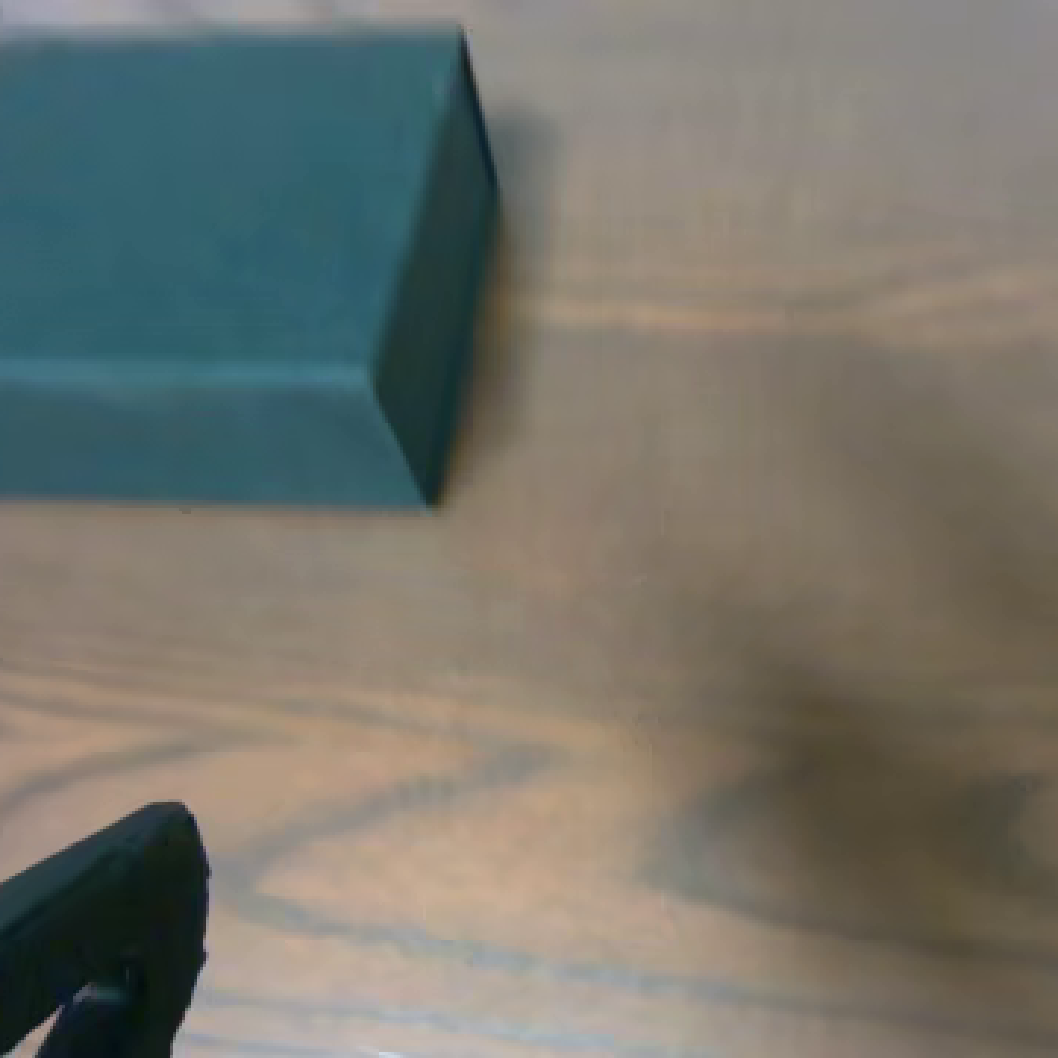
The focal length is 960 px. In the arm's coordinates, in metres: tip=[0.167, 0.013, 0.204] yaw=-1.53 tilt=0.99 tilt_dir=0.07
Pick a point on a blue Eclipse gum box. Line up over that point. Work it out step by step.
Blue Eclipse gum box: pixel (148, 304)
Where the gripper would land: (692, 1031)
Error right in the image ≈ -0.170 m
Error up in the image ≈ 0.201 m
Image right, in the arm's axes = (cos(yaw), sin(yaw)) = (cos(-1.53), sin(-1.53)) = (0.041, -0.999)
Image up, in the arm's axes = (-sin(yaw), cos(yaw)) = (0.999, 0.041)
Move = error right * image right + error up * image up = -0.170 * (0.041, -0.999) + 0.201 * (0.999, 0.041) = (0.194, 0.178) m
Target = tip + move = (0.167, 0.013) + (0.194, 0.178) = (0.361, 0.191) m
Length of the move = sqrt(0.194^2 + 0.178^2) = 0.263 m
Lined up before moving (within 0.02 m)? 0.263 >= 0.02, so no
